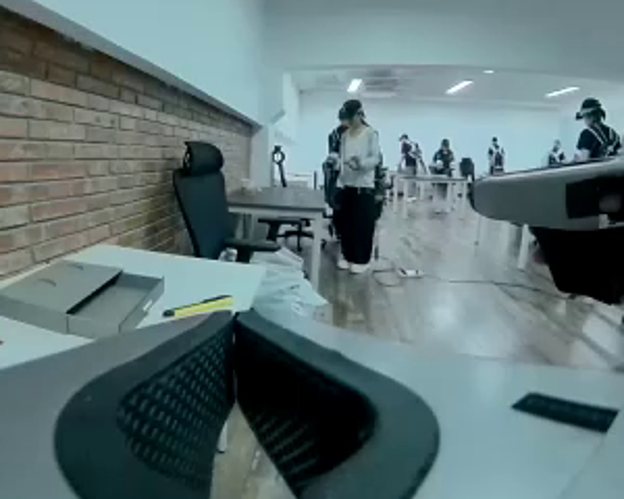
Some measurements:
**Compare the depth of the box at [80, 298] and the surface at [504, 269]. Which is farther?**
The surface at [504, 269] is more distant.

